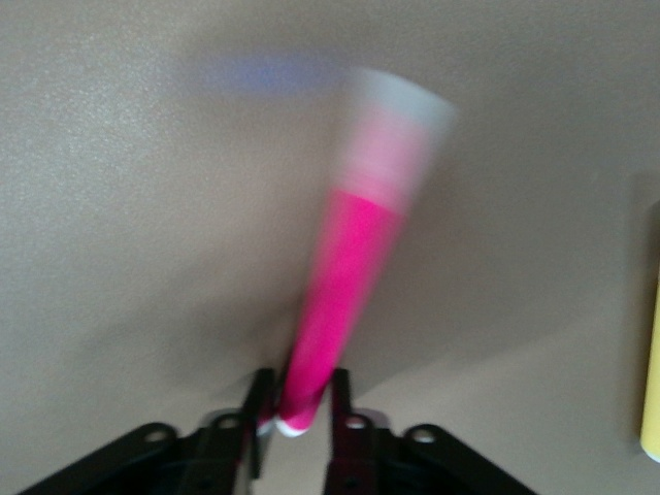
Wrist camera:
the magenta pen at (345,299) range from camera (millimetres): 137
nearer to lens (pixel (200,74) / pixel (524,317)): pixel (200,74)
far object pixel (586,321) vs pixel (336,52): pixel (586,321)
